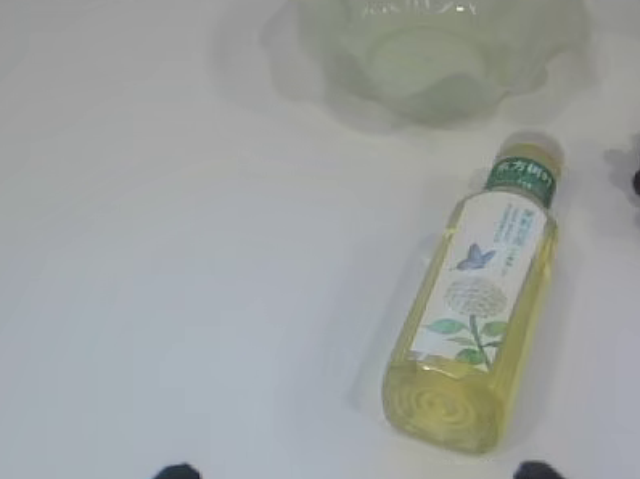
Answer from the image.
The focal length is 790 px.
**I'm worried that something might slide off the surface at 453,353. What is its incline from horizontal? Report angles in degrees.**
6 degrees

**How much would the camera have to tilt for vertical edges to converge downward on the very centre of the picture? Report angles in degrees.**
44 degrees

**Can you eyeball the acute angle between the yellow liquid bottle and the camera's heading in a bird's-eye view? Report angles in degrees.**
23 degrees

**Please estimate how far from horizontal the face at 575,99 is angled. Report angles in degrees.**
0 degrees

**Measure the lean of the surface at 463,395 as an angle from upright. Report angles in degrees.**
7 degrees

